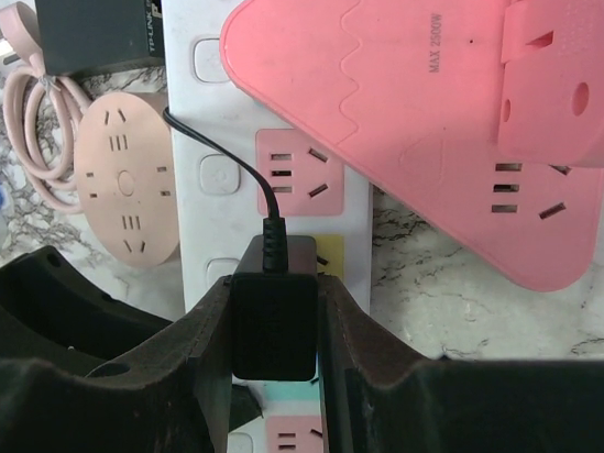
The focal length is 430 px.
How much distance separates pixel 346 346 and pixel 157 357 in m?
0.036

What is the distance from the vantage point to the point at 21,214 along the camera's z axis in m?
0.378

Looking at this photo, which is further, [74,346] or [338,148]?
[74,346]

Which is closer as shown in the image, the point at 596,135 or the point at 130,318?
the point at 596,135

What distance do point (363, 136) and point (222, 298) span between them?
0.205 ft

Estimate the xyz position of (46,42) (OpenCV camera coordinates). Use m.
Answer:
(-0.157, -0.113, 0.263)

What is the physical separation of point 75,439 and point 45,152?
35.4 cm

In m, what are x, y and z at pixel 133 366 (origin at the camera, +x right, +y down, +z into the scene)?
(-0.029, 0.025, 0.075)

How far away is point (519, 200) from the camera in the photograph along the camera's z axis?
12.8cm

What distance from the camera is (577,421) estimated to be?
0.102ft

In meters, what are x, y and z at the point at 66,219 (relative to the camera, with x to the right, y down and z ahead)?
(-0.187, -0.006, 0.339)

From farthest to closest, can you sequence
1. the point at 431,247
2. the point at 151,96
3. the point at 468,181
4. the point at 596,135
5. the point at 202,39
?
the point at 151,96
the point at 431,247
the point at 202,39
the point at 468,181
the point at 596,135

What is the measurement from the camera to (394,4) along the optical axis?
0.120m

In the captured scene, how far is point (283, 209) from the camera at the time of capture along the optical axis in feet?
0.558

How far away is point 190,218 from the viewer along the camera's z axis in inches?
6.76

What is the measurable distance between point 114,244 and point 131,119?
78 mm

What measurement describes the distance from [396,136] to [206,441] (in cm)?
9.4

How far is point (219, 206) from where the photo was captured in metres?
0.170

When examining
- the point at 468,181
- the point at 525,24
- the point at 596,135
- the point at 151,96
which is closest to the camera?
the point at 596,135

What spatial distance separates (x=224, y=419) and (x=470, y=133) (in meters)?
0.101

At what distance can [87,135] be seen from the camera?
252mm

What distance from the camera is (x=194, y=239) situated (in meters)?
0.173

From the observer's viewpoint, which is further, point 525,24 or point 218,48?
point 218,48
